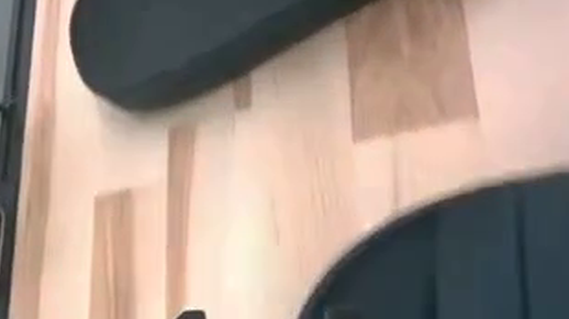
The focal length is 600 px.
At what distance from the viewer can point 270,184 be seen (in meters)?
0.253

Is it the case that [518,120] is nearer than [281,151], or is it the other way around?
[518,120]

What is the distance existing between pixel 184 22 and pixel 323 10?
0.198 feet

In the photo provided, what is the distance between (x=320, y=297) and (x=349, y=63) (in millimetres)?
106

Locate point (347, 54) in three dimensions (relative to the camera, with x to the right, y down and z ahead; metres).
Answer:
(0.025, -0.043, 0.259)

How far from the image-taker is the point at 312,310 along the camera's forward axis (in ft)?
0.640

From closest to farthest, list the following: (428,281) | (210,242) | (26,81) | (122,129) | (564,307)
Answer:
(564,307), (428,281), (210,242), (122,129), (26,81)

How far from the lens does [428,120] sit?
235mm

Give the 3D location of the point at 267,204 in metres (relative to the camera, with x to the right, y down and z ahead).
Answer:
(-0.008, 0.019, 0.250)

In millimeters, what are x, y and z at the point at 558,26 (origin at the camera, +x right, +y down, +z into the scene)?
(95, -46, 229)

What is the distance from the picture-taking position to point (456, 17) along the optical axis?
0.246m

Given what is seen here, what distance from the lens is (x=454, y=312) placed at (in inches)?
6.43

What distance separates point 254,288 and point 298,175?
5.0 cm

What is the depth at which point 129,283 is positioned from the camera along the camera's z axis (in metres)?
0.264

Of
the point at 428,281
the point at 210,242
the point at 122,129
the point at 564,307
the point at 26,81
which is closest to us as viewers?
the point at 564,307

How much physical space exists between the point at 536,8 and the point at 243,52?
0.112m

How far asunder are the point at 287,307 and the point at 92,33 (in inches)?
6.18

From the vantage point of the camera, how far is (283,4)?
24.9 cm

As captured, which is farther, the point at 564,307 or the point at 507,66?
the point at 507,66

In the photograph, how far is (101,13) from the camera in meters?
0.280

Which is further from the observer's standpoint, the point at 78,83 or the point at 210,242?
the point at 78,83

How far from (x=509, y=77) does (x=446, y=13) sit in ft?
0.123

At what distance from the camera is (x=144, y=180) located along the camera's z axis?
0.280 m
